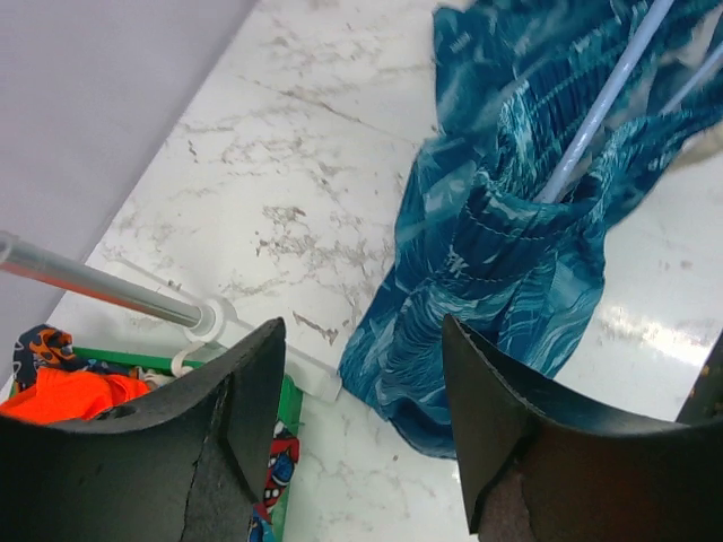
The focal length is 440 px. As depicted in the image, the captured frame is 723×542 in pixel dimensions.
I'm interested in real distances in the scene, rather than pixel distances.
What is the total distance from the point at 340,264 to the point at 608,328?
0.914 ft

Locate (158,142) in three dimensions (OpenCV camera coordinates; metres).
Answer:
(-0.310, -0.192, 0.650)

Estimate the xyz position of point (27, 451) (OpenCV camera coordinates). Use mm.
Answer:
(-32, 17, 42)

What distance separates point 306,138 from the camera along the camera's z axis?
0.57m

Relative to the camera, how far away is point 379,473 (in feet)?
1.42

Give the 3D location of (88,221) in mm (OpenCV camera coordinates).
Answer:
(-394, -72, 618)

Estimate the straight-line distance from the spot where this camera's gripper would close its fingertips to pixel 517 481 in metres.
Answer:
0.08

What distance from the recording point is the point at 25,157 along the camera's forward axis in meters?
0.52

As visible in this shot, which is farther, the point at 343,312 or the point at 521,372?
the point at 343,312

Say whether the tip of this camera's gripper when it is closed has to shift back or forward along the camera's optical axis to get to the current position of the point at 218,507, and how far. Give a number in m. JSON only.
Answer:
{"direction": "back", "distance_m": 0.066}

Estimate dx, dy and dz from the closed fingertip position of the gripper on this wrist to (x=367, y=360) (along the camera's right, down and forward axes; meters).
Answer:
(0.001, 0.068, 0.284)

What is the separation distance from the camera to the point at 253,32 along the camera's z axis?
654 millimetres

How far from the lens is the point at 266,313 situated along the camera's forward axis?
0.52 metres

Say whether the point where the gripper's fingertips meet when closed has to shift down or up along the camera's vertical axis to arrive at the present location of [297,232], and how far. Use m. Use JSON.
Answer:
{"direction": "up", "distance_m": 0.068}

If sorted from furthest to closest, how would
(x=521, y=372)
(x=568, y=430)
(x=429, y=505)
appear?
(x=429, y=505) → (x=521, y=372) → (x=568, y=430)

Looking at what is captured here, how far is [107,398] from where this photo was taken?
44.8cm

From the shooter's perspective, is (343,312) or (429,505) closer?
(429,505)

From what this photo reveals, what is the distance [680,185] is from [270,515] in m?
0.49

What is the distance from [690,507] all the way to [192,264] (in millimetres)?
591

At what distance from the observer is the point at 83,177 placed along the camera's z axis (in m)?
0.58

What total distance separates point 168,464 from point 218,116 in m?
0.65

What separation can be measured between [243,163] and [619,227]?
0.45 metres

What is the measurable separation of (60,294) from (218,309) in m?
0.29

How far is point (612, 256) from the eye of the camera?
421 mm

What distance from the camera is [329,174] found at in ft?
1.78

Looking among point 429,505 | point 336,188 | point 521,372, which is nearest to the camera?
point 521,372

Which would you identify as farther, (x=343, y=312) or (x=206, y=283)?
(x=206, y=283)
